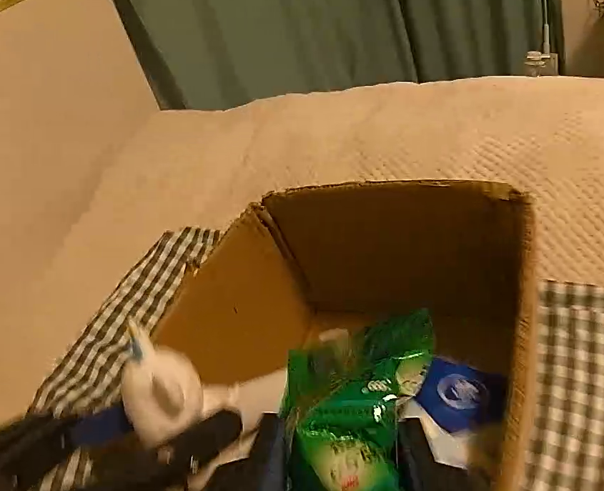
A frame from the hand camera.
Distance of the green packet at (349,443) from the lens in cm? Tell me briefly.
Approximately 10.3 centimetres.

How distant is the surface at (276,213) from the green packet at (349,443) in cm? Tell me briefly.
Approximately 26.8 centimetres.

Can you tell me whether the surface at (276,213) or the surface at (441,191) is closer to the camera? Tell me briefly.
The surface at (441,191) is in front.

